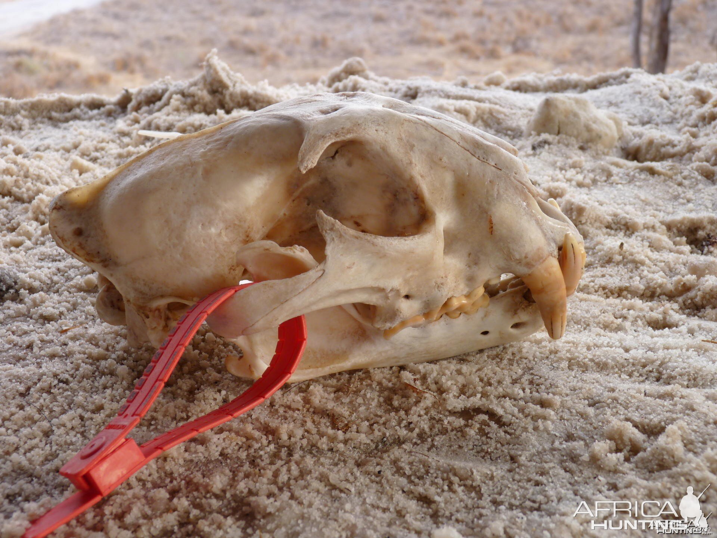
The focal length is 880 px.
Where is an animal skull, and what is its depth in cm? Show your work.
Location: (330, 236)
Edges: (50, 225), (581, 247)
Apparent size = sqrt((581 - 50)^2 + (247 - 225)^2) = 531 px
Actual size ≈ 19.6 cm
Depth = focal length * actual size / apparent size = 880 * 19.6 / 531 = 32.5 cm
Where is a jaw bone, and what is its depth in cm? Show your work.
Location: (378, 350)
Edges: (225, 361), (539, 318)
Apparent size = sqrt((539 - 225)^2 + (361 - 318)^2) = 317 px
Actual size ≈ 12.5 cm
Depth = focal length * actual size / apparent size = 880 * 12.5 / 317 = 34.7 cm
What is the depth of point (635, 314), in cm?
39.5
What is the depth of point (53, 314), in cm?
38.2
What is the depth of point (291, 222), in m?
0.333
